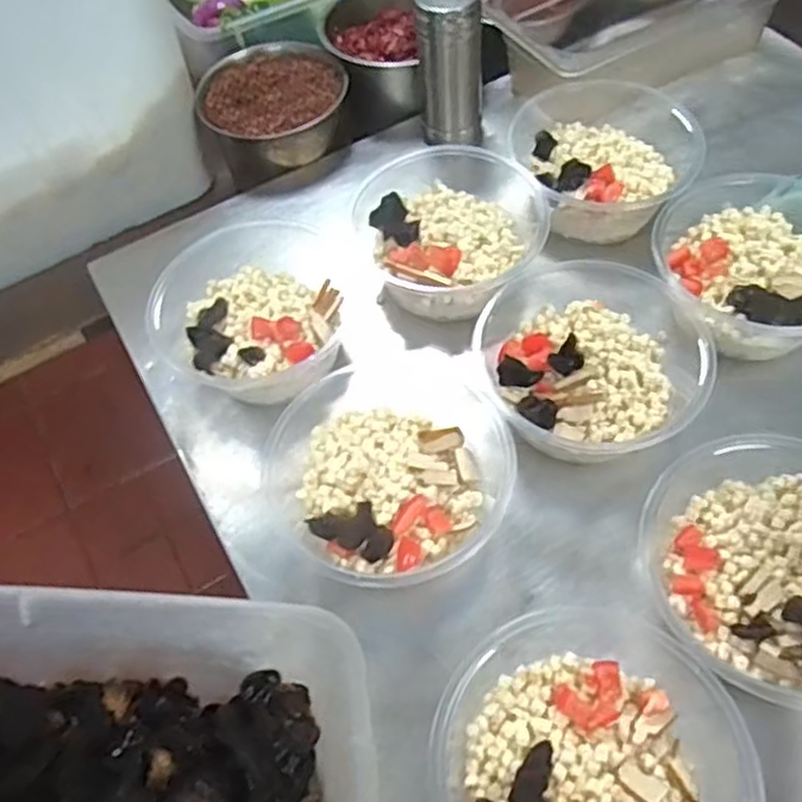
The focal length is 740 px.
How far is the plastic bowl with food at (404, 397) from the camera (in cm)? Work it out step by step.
Edge pixels: (263, 467), (518, 467)
Actual span ≈ 18.3 cm
Apparent span = 518 - 263 = 255 px
Depth = focal length · actual span / apparent span = 740 · 18.3 / 255 = 53.1 cm
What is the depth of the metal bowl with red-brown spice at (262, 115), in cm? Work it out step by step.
Edge pixels: (206, 130), (346, 72)
Actual span ≈ 16.5 cm
Apparent span = √((346 - 206)² + (130 - 72)²) = 152 px
Depth = focal length · actual span / apparent span = 740 · 16.5 / 152 = 80.3 cm
